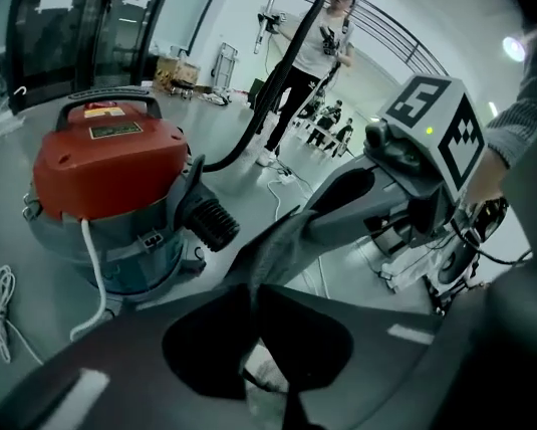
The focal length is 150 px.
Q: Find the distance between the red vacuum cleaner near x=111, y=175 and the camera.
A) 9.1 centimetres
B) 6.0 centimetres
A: A
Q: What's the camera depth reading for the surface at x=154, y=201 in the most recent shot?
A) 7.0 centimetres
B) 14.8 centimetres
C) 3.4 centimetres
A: B
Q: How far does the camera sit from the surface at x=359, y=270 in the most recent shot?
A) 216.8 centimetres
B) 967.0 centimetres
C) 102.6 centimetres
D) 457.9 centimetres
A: C
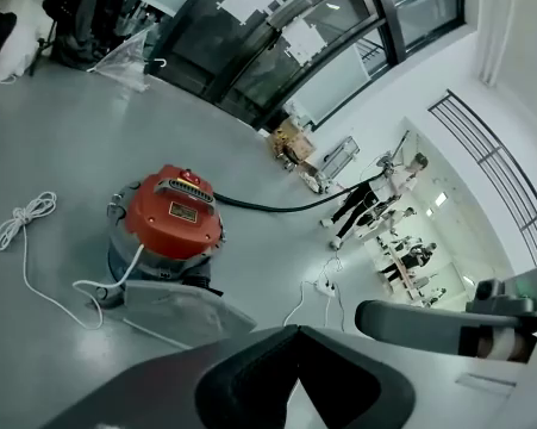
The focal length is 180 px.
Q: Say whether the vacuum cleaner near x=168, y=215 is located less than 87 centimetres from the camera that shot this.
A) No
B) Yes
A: B
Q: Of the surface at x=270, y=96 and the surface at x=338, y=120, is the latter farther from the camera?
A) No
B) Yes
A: B
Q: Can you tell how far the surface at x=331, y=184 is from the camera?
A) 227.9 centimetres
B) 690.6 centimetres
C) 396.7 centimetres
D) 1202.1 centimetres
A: C
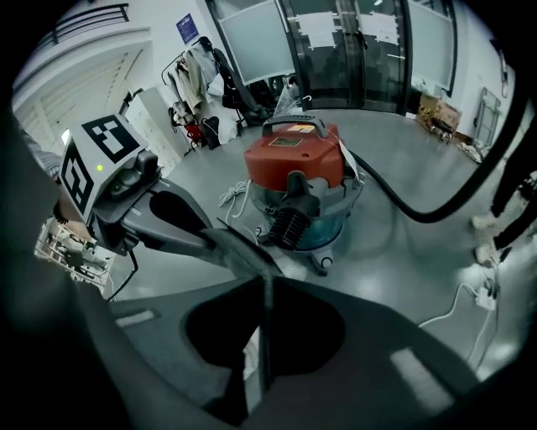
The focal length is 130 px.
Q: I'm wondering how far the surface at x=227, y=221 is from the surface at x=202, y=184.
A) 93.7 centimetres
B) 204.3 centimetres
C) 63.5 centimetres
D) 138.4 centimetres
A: C
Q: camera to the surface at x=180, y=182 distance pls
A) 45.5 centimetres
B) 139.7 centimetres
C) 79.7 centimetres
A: B
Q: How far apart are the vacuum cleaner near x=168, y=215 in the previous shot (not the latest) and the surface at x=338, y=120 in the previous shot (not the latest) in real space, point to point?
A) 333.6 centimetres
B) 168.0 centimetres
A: A
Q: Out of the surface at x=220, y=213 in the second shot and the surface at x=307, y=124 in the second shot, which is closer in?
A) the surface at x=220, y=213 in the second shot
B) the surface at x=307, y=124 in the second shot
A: A
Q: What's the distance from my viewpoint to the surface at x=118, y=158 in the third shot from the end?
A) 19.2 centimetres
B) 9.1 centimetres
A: B
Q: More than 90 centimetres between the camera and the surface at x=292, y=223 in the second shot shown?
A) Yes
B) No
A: A
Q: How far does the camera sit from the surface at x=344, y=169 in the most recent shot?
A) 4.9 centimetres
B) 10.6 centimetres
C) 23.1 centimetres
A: C
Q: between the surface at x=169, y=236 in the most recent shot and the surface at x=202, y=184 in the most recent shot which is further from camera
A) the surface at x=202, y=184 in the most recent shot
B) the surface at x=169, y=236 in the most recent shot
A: A
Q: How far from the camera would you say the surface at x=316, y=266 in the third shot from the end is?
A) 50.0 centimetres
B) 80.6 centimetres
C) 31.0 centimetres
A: B
